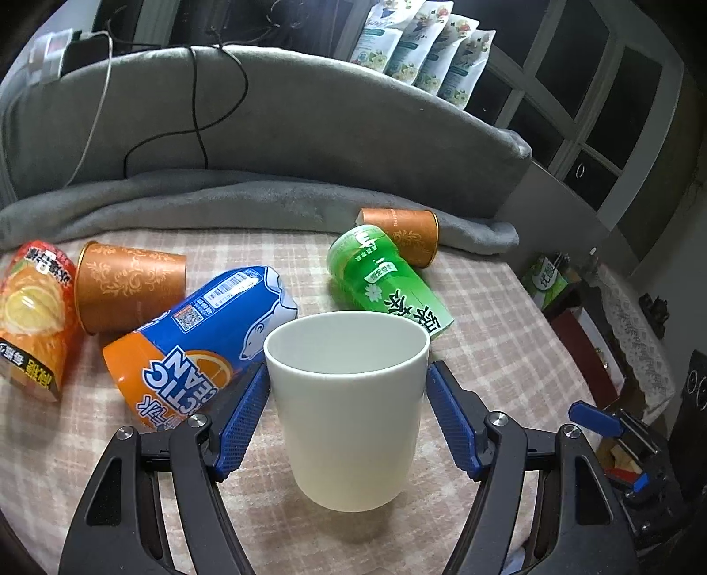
In this image, the depth of the spot at [308, 164] is roughly 289 mm.
The scene depth at the spot at [343, 239] is 228 mm.
The z-distance from the camera to the spot at [388, 205] is 320 mm.
